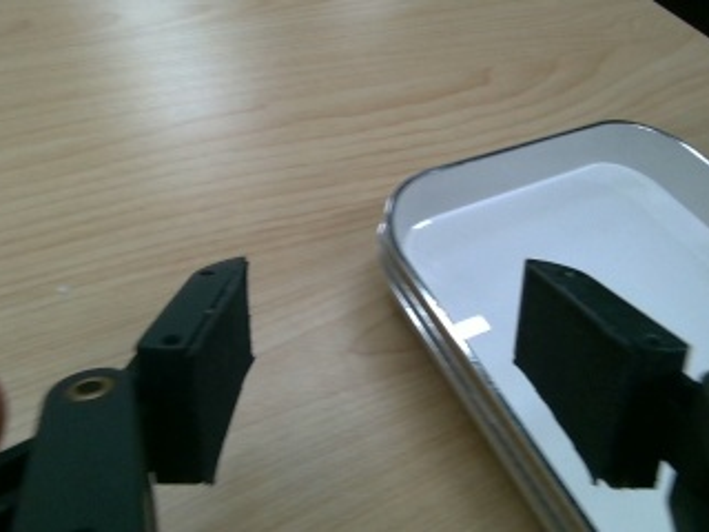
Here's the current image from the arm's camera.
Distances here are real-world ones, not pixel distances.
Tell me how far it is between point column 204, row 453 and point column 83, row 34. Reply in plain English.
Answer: The distance from point column 204, row 453 to point column 83, row 34 is 248 mm.
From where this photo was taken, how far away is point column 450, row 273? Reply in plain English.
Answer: Point column 450, row 273 has a depth from the camera of 181 mm.
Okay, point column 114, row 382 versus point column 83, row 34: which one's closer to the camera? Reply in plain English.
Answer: Of point column 114, row 382 and point column 83, row 34, the shallower in depth is point column 114, row 382.
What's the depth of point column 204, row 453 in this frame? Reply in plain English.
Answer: Seen from the camera, point column 204, row 453 lies at a depth of 71 mm.
